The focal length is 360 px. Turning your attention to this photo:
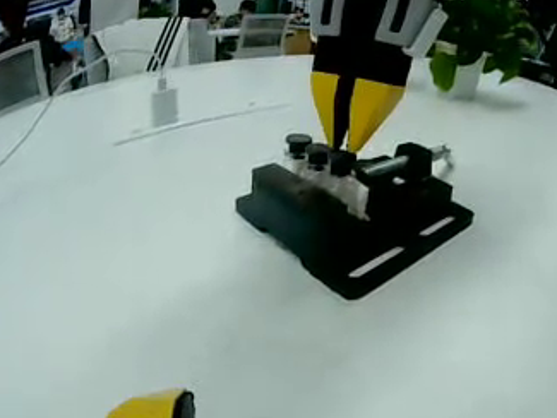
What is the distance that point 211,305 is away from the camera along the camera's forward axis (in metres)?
0.20

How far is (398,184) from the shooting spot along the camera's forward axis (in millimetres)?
279

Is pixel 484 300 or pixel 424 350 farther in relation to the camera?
pixel 484 300

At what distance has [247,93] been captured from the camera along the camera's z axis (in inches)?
26.34

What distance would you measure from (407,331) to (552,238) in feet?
0.61

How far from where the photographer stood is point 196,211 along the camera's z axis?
0.29 metres

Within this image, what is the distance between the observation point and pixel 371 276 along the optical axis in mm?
211

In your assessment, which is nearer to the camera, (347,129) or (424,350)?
(424,350)

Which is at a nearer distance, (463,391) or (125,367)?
(463,391)

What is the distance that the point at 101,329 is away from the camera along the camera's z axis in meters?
0.19

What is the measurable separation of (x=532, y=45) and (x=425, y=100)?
308 millimetres

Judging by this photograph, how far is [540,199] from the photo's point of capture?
0.31 meters

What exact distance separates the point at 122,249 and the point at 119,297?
0.05 meters

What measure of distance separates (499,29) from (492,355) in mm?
732

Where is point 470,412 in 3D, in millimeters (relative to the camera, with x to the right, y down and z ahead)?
(83, 94, 130)

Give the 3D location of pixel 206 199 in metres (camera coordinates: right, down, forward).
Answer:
(-0.063, -0.009, 0.312)

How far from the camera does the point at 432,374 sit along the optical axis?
152 millimetres
